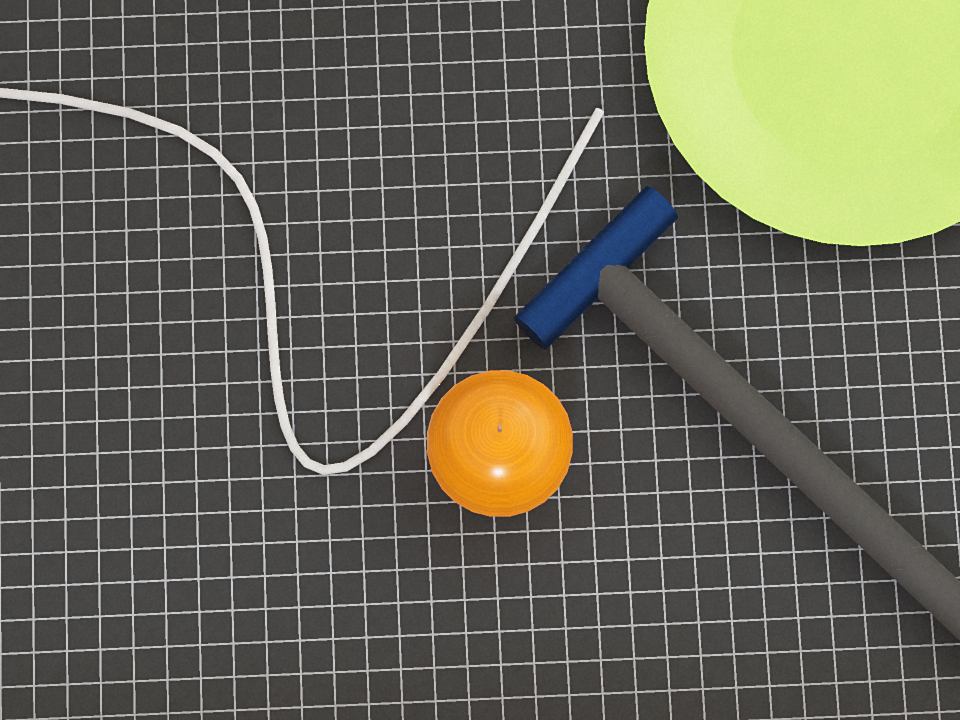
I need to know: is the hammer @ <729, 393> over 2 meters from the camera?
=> No
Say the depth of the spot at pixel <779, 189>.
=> About 1.61 meters
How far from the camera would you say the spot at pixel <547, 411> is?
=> About 1.52 meters
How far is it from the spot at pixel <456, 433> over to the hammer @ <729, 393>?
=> About 0.16 meters
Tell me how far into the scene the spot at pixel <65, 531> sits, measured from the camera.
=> About 1.58 meters
